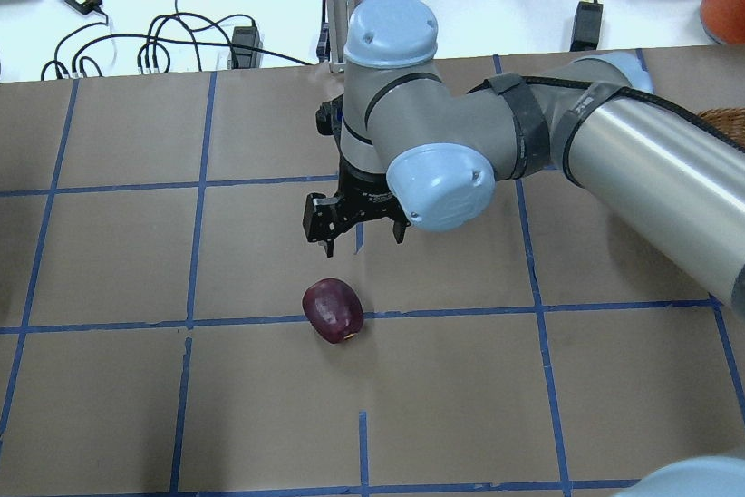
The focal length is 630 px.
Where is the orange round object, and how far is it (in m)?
(735, 22), 1.102 m
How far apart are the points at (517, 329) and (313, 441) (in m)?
0.315
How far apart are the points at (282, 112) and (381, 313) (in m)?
0.400
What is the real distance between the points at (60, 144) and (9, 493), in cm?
56.6
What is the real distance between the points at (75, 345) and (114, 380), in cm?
8.4
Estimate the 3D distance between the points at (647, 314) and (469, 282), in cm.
24.4
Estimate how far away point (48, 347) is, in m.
0.894
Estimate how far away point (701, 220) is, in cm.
37.3
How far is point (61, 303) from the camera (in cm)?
91.5
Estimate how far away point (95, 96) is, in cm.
108.6
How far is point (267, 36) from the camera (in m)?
1.227
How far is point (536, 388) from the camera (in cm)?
82.8
